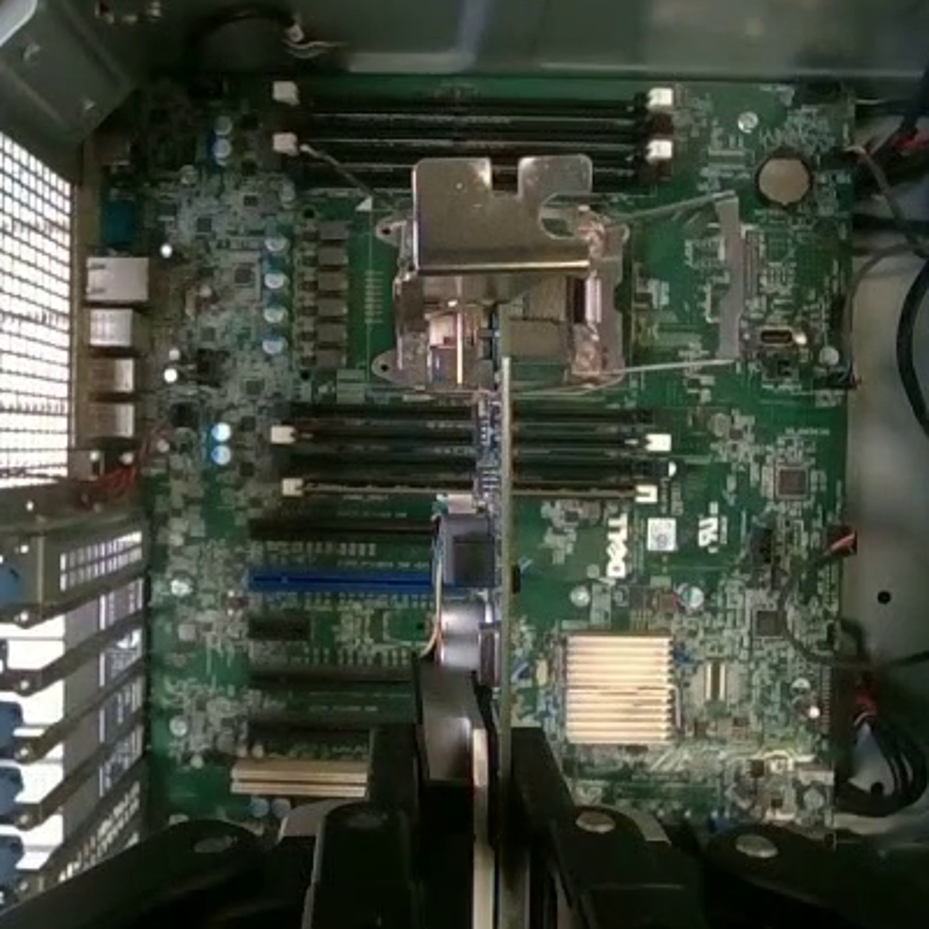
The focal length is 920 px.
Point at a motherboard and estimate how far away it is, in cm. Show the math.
Pixel: (307, 402)
Endpoints: (142, 452), (844, 452)
Size in pixels = 844 - 142 = 702 px
Actual size ≈ 28.5 cm
Distance from the camera = focal length · actual size / size in pixels = 920 · 28.5 / 702 = 37.4 cm
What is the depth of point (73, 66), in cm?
27.9
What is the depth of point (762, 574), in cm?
37.0
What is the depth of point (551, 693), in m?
0.373
